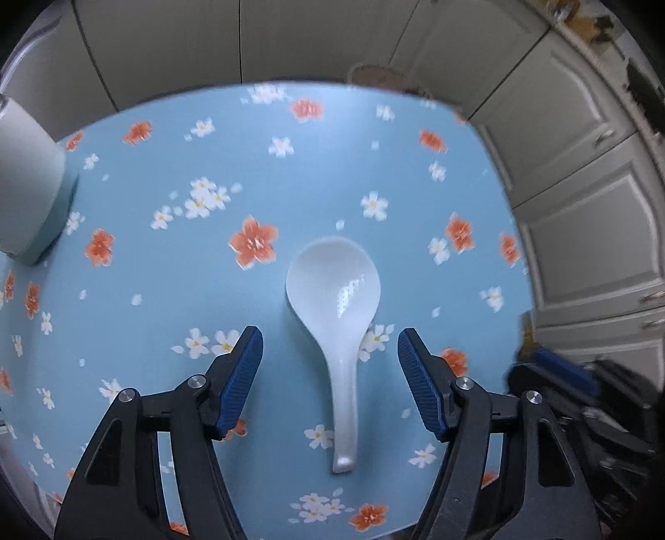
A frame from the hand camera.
**When you look at this picture and think about how far things are from the camera, which would you say is nearer, the spot at pixel x=392, y=216 or the spot at pixel x=345, y=298?**
The spot at pixel x=345, y=298.

**How far is the spot at pixel x=179, y=258 from me, looking through this camera in cm?**
13.7cm.

**Measure the straight-line distance from the spot at pixel x=179, y=258 to the spot at pixel x=331, y=106. Give it in cm.**
17.0cm.

**Who's farther from the camera here, the spot at pixel x=331, y=106 or the spot at pixel x=117, y=185?**
The spot at pixel x=331, y=106.

**Which sits further from the lens, the spot at pixel x=236, y=347 or the spot at pixel x=120, y=261?**
The spot at pixel x=120, y=261.

